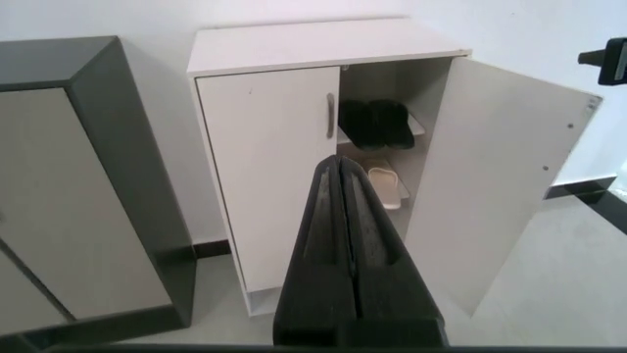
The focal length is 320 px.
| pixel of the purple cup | No purple cup visible |
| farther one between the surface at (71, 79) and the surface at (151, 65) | The surface at (151, 65) |
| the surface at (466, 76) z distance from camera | 23.2 in |
